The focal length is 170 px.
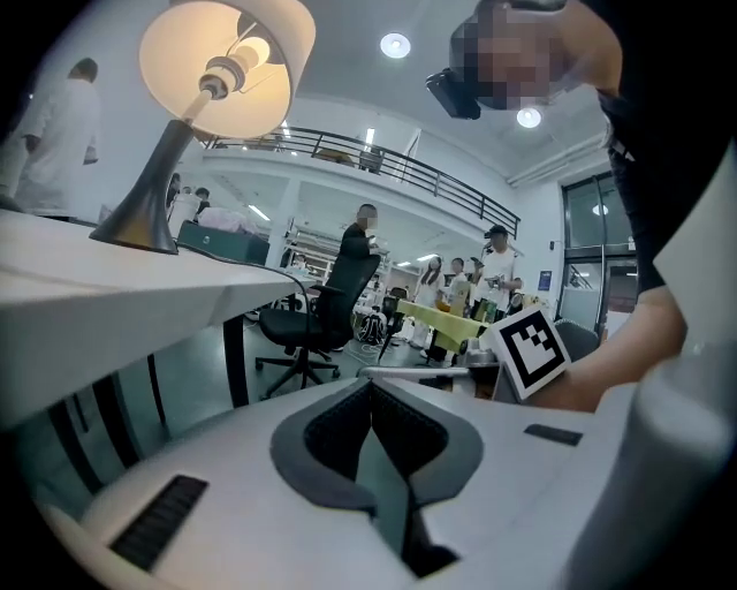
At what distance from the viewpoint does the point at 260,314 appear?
3.376 ft

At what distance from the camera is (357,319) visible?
3.183 m

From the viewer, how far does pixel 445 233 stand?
3.458m

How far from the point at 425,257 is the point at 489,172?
3.191 m

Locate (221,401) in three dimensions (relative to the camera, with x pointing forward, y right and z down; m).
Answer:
(0.655, -0.759, 0.571)

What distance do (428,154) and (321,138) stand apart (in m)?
2.341

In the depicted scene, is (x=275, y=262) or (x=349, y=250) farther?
(x=275, y=262)

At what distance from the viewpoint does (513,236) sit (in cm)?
353.1

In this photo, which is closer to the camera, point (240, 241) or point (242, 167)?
point (240, 241)

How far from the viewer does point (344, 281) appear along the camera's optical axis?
1200mm

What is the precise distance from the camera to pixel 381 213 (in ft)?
11.314

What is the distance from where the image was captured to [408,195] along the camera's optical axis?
2.821m

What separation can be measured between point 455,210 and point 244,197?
17.920 ft

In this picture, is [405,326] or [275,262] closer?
[275,262]

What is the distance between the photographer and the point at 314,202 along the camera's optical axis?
11.680 feet

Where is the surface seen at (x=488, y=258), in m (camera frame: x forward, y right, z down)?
(1.616, 1.303, -0.362)

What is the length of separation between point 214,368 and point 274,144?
4.170m
